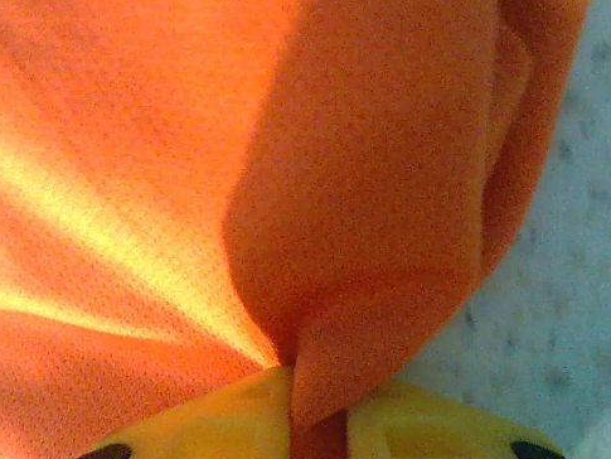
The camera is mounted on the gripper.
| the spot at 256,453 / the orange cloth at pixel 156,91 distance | 7 centimeters. |
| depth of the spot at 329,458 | 8 centimeters. |
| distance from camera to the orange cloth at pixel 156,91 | 9 centimeters. |
